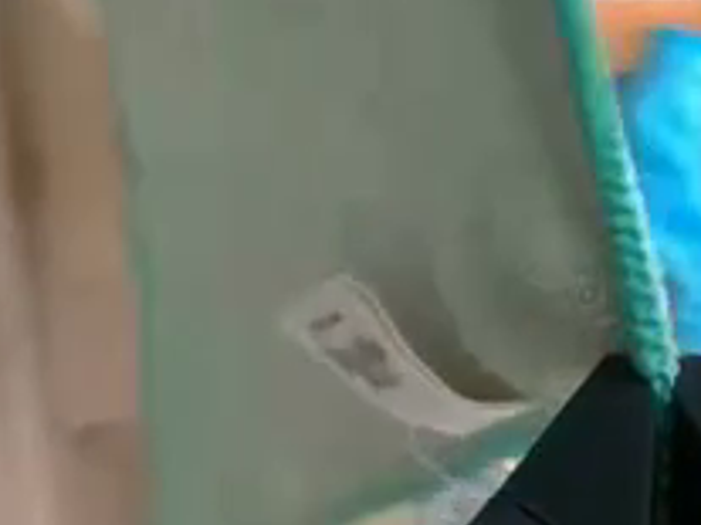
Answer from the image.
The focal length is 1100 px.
> Judge whether the surface at (x=35, y=360) lies more than 9.3 inches away from the camera. Reply YES or NO.
YES
> What is the distance between the surface at (x=86, y=96) and the surface at (x=96, y=492), measured point to point? Use a full sentence.
The real-world distance between the surface at (x=86, y=96) and the surface at (x=96, y=492) is approximately 6.8 inches.
> Give me the range from the camera to the surface at (x=96, y=492). Use a full sentence.
The depth of the surface at (x=96, y=492) is 17.2 inches.
> Judging by depth only, is the surface at (x=594, y=516) nearer to the viewer than the surface at (x=28, y=32)? Reply YES or NO.
YES
> Compute the depth of the surface at (x=587, y=309) in camera coordinates. Use a full sentence.
The surface at (x=587, y=309) sits 4.6 inches from the camera.
